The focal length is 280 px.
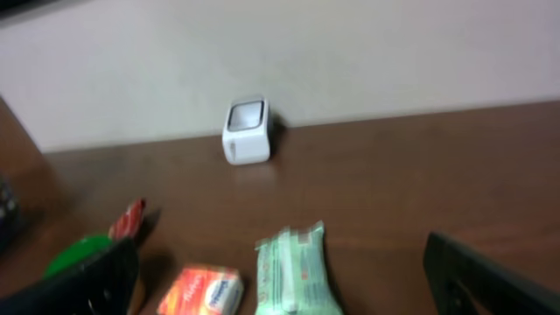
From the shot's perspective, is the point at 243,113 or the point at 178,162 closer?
the point at 243,113

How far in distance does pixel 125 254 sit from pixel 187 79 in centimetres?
60.4

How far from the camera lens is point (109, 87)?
0.697 m

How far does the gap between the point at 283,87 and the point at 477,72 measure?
35.7 cm

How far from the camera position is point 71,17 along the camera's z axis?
0.631m

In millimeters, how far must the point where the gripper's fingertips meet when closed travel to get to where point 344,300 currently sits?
214

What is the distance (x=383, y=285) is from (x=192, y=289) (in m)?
0.188

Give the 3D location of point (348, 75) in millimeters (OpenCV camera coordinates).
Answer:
(138, -156, 550)

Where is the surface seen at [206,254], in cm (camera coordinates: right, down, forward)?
(-9.0, 12.5, 36.2)

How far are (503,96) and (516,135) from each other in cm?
12.1

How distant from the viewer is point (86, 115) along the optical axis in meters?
0.759

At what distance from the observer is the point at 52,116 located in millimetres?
791

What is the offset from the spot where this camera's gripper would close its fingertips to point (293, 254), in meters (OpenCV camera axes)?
(0.017, 0.066, 0.197)

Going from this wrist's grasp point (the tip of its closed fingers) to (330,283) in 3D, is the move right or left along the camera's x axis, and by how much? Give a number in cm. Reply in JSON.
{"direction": "right", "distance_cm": 5.4}

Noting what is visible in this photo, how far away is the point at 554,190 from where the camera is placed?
0.327 m

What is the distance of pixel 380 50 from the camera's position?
0.516 metres

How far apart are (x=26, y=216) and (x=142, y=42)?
424 mm

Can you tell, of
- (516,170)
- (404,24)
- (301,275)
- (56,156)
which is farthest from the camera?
(56,156)

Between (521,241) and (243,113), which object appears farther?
(243,113)

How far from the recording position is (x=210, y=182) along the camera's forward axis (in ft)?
1.679

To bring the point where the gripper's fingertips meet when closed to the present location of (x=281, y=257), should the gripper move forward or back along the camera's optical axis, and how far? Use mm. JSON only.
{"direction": "forward", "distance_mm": 198}

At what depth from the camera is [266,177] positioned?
486mm

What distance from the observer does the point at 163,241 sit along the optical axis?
1.321 ft

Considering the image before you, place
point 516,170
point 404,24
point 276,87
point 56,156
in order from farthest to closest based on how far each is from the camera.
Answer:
point 56,156 → point 276,87 → point 404,24 → point 516,170

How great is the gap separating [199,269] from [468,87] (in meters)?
0.545

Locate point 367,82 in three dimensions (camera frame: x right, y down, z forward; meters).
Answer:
(0.175, -0.143, 0.549)
